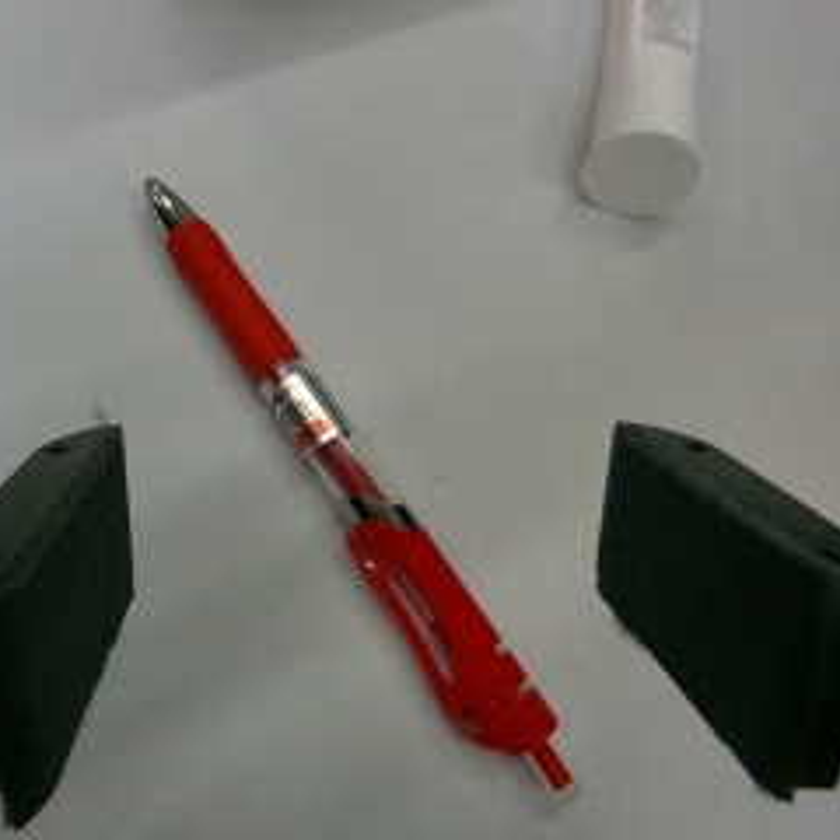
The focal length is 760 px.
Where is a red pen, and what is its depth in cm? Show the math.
Position in the image: (355, 477)
Opposite edges: (147, 202), (546, 781)
Size in the image = sqrt((546 - 147)**2 + (781 - 202)**2) = 703 px
Physical size ~ 14.6 cm
Distance = focal length * physical size / size in the image = 760 * 14.6 / 703 = 15.8 cm
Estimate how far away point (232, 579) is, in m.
0.146
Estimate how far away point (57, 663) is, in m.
0.076
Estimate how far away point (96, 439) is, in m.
0.097
